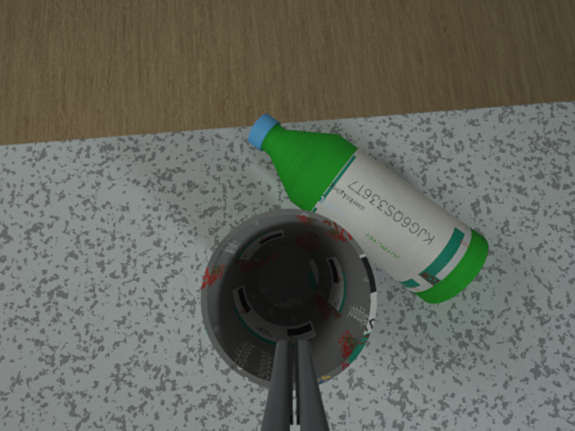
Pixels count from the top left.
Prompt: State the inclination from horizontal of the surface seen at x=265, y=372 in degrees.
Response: 88

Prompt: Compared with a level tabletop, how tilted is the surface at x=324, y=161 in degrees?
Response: 2

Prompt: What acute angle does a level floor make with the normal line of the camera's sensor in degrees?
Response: 82

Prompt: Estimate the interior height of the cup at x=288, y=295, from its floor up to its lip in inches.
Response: 4.9

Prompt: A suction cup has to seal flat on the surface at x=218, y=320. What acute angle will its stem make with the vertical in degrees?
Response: 88

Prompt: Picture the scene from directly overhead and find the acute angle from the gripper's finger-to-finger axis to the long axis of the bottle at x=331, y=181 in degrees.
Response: 38

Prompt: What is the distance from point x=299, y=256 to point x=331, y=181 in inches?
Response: 3.5

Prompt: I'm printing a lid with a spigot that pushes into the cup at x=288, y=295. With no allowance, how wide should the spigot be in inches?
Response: 3.2

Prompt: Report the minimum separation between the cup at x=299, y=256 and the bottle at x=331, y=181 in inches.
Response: 0.7

